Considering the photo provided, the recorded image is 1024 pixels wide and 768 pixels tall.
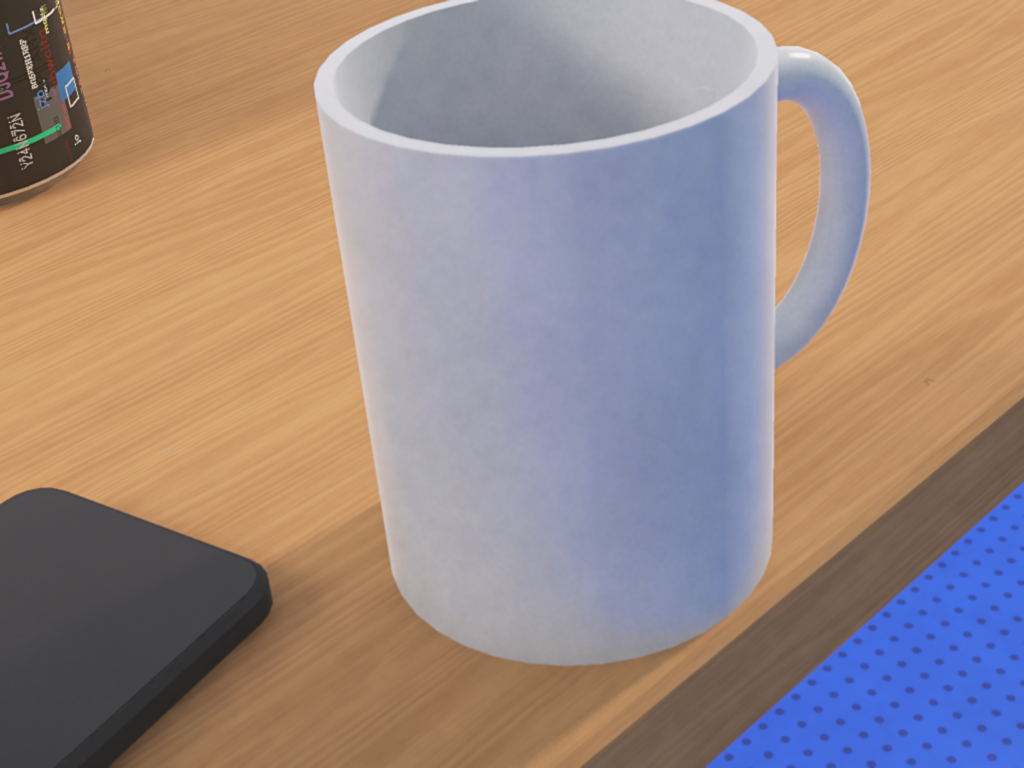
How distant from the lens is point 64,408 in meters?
0.36

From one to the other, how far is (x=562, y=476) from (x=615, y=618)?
0.03 m

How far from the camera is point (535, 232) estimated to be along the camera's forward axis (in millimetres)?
226

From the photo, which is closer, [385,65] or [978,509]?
[385,65]

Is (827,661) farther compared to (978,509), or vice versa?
(827,661)

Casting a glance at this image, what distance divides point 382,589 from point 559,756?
0.185ft

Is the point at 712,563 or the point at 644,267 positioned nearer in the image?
the point at 644,267

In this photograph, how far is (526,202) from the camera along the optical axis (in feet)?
0.73

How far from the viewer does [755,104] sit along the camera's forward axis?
0.23 meters

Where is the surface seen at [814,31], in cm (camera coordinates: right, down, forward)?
(10.4, -12.1, 52.7)

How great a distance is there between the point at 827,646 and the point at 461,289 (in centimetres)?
12.1

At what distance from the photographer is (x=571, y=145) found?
221 millimetres

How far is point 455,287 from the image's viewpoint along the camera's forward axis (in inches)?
9.25

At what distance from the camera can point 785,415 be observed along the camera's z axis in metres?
0.33

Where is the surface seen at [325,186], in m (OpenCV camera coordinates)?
(-0.055, -0.058, 0.453)

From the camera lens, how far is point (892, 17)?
0.53m

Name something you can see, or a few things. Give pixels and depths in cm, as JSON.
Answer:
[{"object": "mug", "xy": [579, 306], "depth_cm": 23.3}]

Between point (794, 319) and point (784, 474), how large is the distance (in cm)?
3.2
